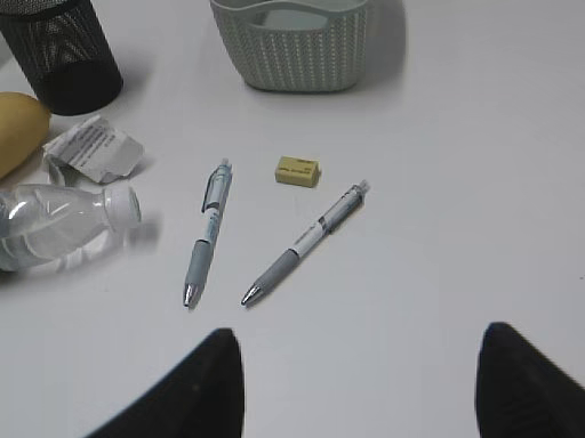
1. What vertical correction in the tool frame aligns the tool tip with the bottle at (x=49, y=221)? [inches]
Down by 2.7in.
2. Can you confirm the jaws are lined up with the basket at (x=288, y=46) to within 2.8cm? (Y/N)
N.
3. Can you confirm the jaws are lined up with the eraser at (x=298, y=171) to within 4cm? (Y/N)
N.
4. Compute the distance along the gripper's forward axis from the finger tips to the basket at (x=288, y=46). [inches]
16.7in.
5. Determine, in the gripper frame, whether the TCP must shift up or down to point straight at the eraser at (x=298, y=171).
Down.
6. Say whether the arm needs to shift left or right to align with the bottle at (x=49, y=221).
Left.
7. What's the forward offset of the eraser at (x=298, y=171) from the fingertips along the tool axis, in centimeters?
35.0cm.
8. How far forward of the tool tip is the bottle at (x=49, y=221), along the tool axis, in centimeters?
27.0cm.
